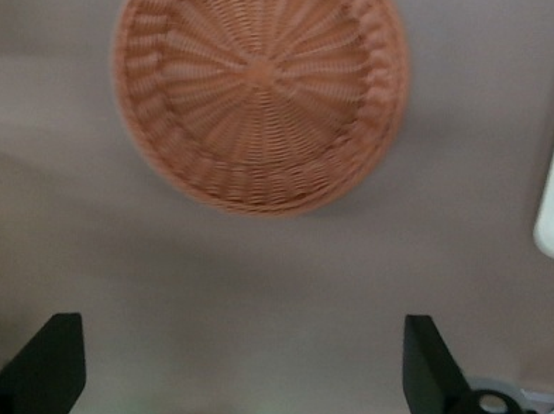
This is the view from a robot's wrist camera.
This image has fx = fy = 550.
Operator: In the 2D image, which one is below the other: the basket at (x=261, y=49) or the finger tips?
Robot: the finger tips
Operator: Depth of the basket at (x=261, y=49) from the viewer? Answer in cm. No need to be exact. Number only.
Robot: 57
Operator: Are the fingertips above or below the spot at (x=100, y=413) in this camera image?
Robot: above
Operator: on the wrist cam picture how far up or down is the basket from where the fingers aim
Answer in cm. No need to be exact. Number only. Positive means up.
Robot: +9
